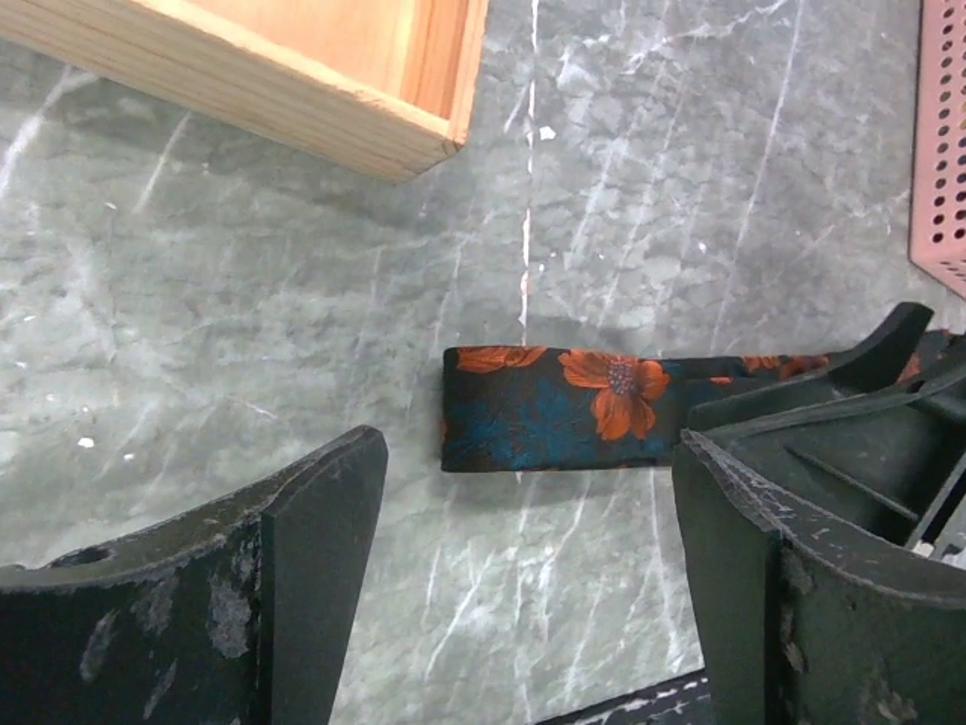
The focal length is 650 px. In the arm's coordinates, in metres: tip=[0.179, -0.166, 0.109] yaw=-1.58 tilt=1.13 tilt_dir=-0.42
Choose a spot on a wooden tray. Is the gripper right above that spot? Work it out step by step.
Wooden tray: pixel (307, 67)
Where the gripper would land: (347, 435)
Gap right in the image ≈ -0.036 m
Gap up in the image ≈ 0.099 m
Image right, in the arm's axes = (cos(yaw), sin(yaw)) = (cos(-1.58), sin(-1.58)) = (-0.009, -1.000)
Image up, in the arm's axes = (-sin(yaw), cos(yaw)) = (1.000, -0.009)
Move = gap right × image right + gap up × image up = -0.036 × (-0.009, -1.000) + 0.099 × (1.000, -0.009) = (0.099, 0.035) m
Target = tip + move = (0.179, -0.166) + (0.099, 0.035) = (0.278, -0.131) m
Distance to move = √(0.099² + 0.035²) = 0.105 m
Lined up (within 0.02 m)? 0.105 ≥ 0.02, so no
